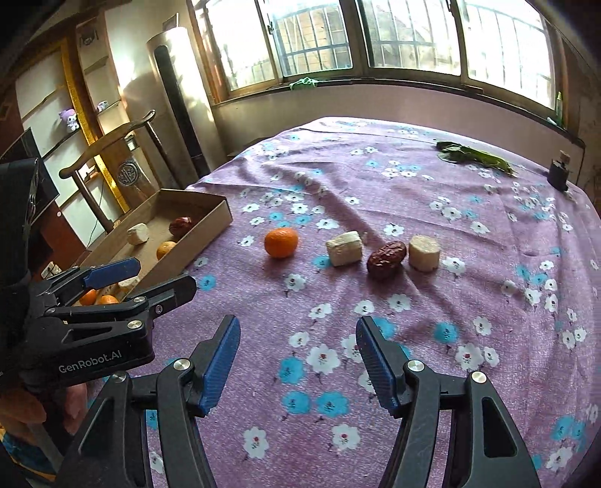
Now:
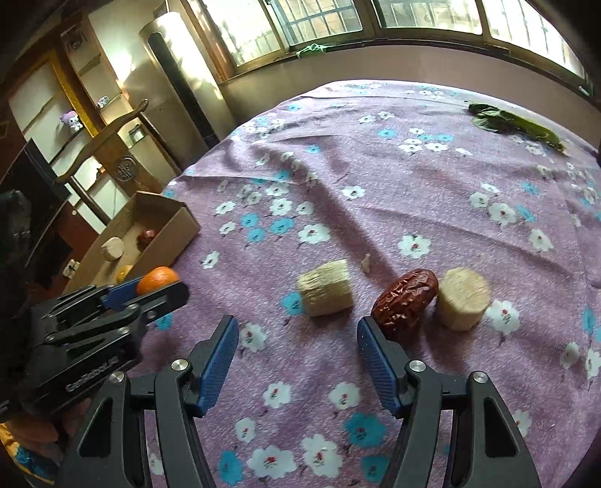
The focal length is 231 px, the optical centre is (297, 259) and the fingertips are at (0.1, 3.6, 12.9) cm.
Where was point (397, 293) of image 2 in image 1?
[383, 250]
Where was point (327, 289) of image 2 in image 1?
[348, 245]
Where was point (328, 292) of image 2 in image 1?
[348, 247]
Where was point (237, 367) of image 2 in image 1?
[284, 303]
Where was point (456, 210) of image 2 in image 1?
[420, 212]
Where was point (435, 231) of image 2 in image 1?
[407, 222]
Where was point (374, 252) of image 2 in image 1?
[370, 231]
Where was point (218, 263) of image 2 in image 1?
[254, 243]
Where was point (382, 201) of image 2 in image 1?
[371, 206]
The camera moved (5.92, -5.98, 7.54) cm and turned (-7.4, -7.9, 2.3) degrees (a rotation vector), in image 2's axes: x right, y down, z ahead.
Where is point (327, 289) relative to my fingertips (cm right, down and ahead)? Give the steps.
In image 1: (348, 245)
Lens distortion: small
Corrected for the turn = (348, 245) rotated by (7.4, 7.9, -2.3) degrees = (383, 211)
Disparity in y = 211 − 289 = -78 px
Pixels from centre = 211 − 259 = -48 px
Depth = (focal length × move down − pixels from centre × move ahead) ÷ disparity = (231 × (-5.98) − (-48) × 7.54) ÷ (-78) = (-1381.38 − (-361.92)) ÷ (-78) = -1019.46 ÷ (-78) = 13.1 cm
Right of the camera = (x − centre x) × depth ÷ focal length = (327 − 297) × 13.1 ÷ 231 = 1.7 cm
Down from the camera = (y − centre y) × depth ÷ focal length = (289 − 259) × 13.1 ÷ 231 = 1.7 cm
Offset = (right, down, depth) − fingertips = (1.7, 1.7, 13.1) − (0.1, 3.6, 12.9) = (1.6, -1.9, 0.2) cm
Would the fingertips close on that exact spot? no
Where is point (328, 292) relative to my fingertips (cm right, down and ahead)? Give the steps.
In image 1: (348, 247)
Lens distortion: small
Corrected for the turn = (348, 247) rotated by (7.4, 7.9, -2.3) degrees = (383, 213)
Disparity in y = 213 − 292 = -79 px
Pixels from centre = 213 − 259 = -46 px
Depth = (focal length × move down − pixels from centre × move ahead) ÷ disparity = (231 × (-5.98) − (-46) × 7.54) ÷ (-79) = (-1381.38 − (-346.84)) ÷ (-79) = -1034.54 ÷ (-79) = 13.1 cm
Right of the camera = (x − centre x) × depth ÷ focal length = (328 − 297) × 13.1 ÷ 231 = 1.8 cm
Down from the camera = (y − centre y) × depth ÷ focal length = (292 − 259) × 13.1 ÷ 231 = 1.9 cm
Offset = (right, down, depth) − fingertips = (1.8, 1.9, 13.1) − (0.1, 3.6, 12.9) = (1.7, -1.7, 0.2) cm
Would the fingertips close on that exact spot? maybe
